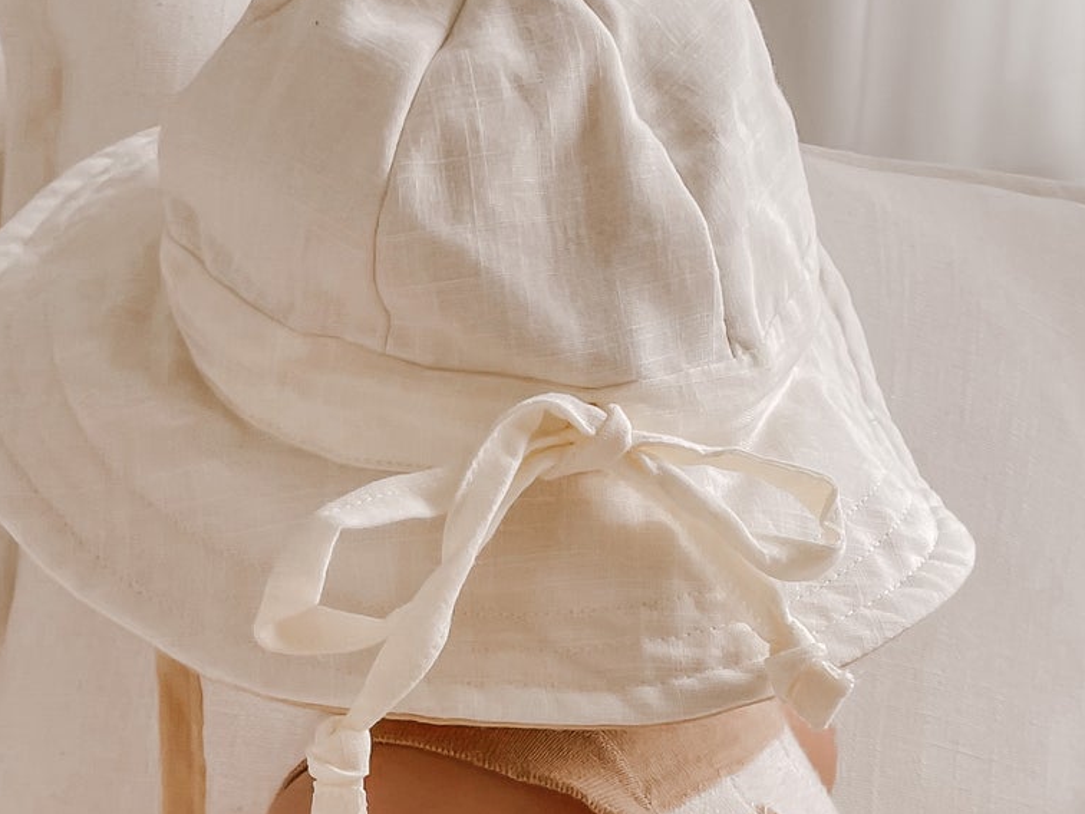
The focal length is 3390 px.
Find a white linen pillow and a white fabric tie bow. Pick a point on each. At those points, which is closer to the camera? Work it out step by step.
White linen pillow: pixel (927, 728), depth ≈ 106.5 cm
White fabric tie bow: pixel (482, 516), depth ≈ 74.9 cm
Comparison: 74.9 < 106.5
Answer: white fabric tie bow
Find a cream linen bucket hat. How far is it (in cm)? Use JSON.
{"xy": [458, 349], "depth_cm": 77.6}
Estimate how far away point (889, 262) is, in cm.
110.6
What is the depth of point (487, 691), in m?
0.787
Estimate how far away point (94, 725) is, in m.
1.024
